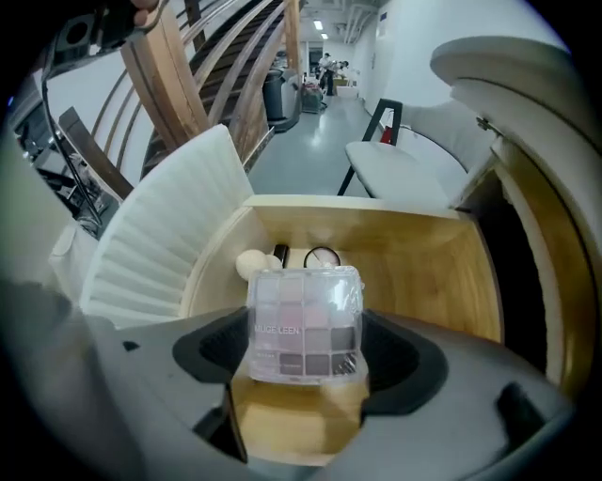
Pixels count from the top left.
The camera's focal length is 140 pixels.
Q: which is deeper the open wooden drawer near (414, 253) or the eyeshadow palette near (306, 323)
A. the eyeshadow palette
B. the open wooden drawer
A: B.
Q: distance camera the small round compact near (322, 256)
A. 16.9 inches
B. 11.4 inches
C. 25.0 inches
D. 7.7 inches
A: D.
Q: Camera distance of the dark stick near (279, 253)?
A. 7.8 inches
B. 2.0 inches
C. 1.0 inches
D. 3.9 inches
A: A.
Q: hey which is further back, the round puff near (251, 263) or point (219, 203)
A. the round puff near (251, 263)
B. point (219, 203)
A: A.
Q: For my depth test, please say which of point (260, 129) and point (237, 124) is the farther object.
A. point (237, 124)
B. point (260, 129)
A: B.
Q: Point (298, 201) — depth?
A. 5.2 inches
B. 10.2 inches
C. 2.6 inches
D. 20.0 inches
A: A.
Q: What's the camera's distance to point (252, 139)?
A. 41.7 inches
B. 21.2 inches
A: A.
